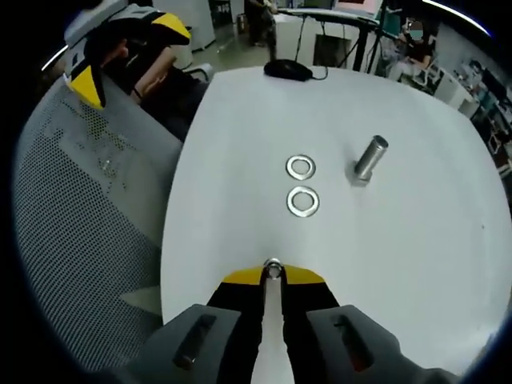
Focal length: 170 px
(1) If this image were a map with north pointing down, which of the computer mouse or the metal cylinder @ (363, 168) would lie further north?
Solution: the metal cylinder
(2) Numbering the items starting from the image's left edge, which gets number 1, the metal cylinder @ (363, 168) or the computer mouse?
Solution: the computer mouse
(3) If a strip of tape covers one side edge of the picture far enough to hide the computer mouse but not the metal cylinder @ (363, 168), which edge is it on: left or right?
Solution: left
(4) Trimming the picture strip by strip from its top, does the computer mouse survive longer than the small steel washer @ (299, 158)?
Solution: no
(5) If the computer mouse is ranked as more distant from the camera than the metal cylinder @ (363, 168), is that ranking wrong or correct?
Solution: correct
